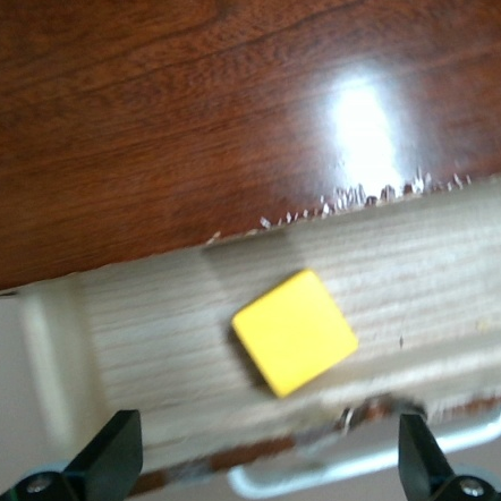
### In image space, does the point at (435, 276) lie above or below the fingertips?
Above

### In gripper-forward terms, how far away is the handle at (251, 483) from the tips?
~7.0 cm

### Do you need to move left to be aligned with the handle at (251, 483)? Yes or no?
Yes

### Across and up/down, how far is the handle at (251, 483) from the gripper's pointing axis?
Left 1.7 cm, down 7.0 cm

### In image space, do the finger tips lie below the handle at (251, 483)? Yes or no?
No

